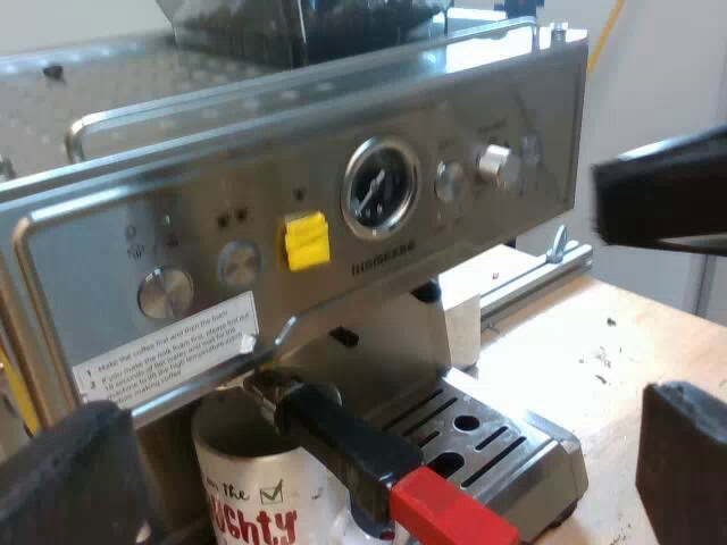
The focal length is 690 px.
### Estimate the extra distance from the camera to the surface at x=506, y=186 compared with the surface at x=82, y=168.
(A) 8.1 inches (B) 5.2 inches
(B)

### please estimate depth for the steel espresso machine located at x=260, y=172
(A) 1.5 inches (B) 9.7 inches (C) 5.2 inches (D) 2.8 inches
(B)

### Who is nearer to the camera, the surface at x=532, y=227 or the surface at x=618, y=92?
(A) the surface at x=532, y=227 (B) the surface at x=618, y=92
(A)

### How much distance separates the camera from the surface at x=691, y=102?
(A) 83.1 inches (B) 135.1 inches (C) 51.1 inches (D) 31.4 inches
(C)

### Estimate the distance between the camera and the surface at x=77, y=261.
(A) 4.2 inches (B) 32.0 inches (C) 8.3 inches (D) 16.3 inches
(C)

